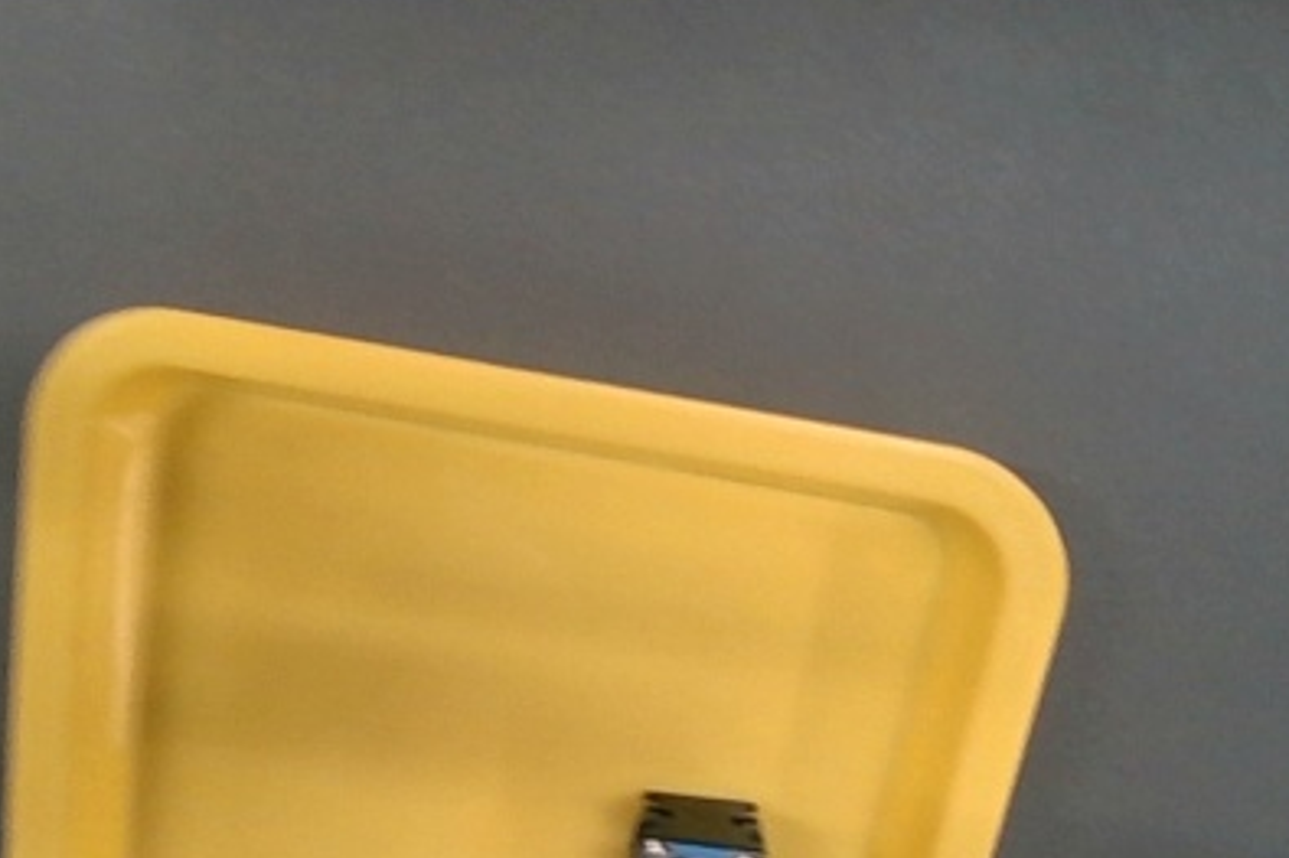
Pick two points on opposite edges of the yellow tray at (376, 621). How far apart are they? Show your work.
Real size ~ 26.8 cm
Opposite edges: (11, 804), (989, 849)
Size in the image = sqrt((989 - 11)**2 + (849 - 804)**2) = 979 px
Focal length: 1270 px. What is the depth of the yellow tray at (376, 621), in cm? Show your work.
Depth = focal length * real size / size in the image = 1270 * 26.8 / 979 = 34.8 cm
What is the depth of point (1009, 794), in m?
0.35
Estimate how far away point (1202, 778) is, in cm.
34.2
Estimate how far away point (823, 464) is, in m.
0.31
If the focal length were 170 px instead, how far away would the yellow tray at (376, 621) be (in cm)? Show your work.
Depth = focal length * real size / size in the image = 170 * 26.8 / 979 = 4.7 cm
